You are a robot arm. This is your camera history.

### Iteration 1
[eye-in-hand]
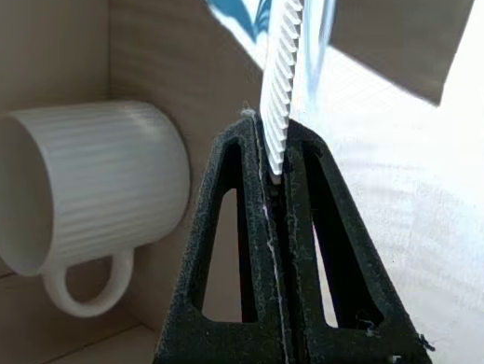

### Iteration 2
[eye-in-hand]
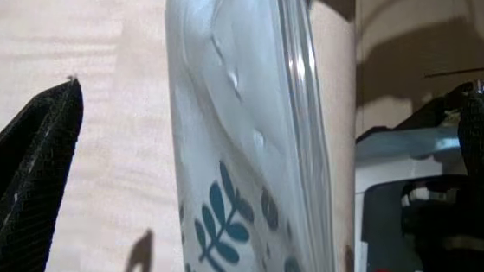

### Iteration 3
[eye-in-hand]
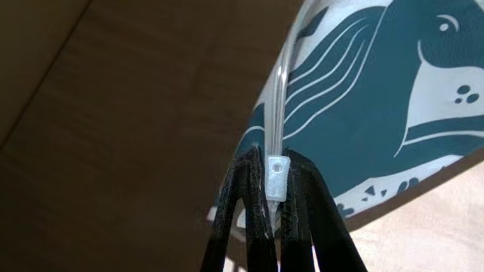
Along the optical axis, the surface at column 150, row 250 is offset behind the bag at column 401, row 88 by 3 inches.
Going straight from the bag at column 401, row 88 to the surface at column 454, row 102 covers 1 inch.
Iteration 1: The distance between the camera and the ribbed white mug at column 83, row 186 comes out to 12 inches.
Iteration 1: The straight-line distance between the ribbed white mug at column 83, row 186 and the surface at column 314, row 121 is 5 inches.
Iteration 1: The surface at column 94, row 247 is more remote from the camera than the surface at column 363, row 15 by 2 inches.
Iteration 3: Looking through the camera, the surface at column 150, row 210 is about 9 inches away.
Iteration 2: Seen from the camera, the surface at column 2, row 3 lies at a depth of 12 inches.
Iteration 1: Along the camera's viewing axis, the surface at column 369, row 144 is 11 inches out.
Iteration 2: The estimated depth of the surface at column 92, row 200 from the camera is 11 inches.
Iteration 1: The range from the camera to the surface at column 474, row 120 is 10 inches.
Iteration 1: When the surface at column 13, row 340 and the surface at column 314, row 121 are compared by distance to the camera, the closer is the surface at column 314, row 121.
